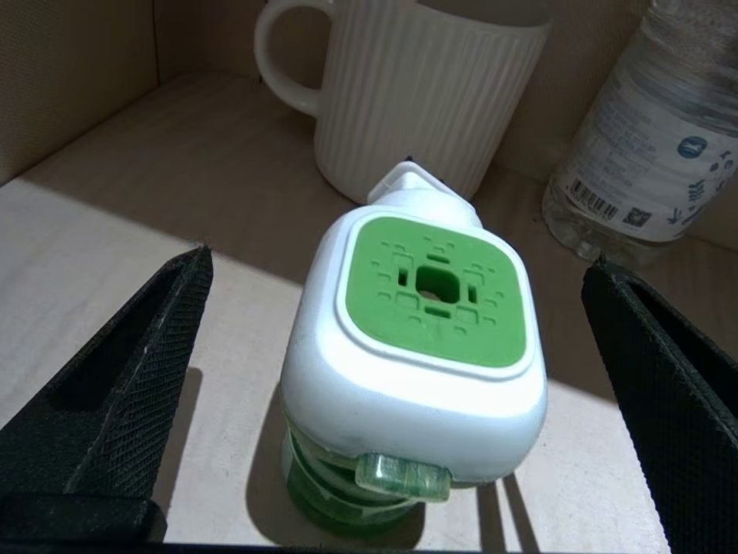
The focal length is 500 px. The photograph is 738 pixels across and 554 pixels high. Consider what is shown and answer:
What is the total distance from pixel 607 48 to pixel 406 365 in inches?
9.15

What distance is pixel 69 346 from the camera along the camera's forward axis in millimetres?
159

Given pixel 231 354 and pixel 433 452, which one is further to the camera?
pixel 231 354

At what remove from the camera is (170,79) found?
0.956ft

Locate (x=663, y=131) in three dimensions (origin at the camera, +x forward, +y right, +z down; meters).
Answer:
(0.211, 0.123, -0.061)

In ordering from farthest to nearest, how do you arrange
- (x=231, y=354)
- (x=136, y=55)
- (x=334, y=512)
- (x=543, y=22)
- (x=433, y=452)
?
1. (x=136, y=55)
2. (x=543, y=22)
3. (x=231, y=354)
4. (x=334, y=512)
5. (x=433, y=452)

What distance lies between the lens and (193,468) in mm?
140

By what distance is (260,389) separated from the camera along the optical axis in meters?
0.161

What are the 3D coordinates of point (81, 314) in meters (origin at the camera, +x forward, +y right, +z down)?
(0.168, -0.098, 0.013)

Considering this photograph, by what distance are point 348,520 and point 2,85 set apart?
0.698 ft

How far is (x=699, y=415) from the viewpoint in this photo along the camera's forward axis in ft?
0.256

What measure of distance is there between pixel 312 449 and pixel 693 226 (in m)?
0.287

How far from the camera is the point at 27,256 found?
181mm

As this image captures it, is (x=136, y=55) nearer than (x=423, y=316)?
No

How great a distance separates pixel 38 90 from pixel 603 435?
0.898ft

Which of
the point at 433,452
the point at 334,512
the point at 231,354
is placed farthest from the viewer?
the point at 231,354

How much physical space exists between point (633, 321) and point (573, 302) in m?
0.142

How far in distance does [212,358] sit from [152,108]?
0.166 meters

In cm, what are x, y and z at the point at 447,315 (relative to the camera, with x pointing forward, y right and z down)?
(9.9, 1.5, 0.8)

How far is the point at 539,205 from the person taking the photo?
28.3 centimetres

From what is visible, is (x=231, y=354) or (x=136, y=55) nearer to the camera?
(x=231, y=354)

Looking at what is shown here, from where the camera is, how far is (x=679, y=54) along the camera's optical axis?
0.199 metres

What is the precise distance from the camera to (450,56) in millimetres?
201
